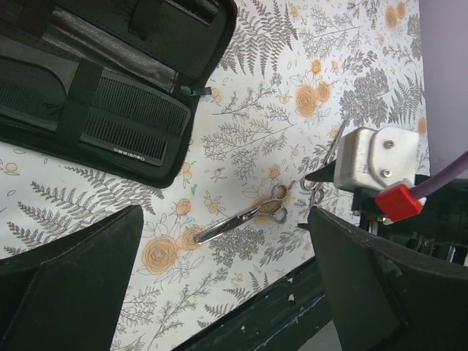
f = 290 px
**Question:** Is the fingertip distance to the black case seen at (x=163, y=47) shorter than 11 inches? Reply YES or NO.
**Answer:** YES

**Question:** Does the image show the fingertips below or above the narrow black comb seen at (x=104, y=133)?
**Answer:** below

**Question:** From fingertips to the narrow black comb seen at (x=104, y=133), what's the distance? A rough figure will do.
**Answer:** 7 inches

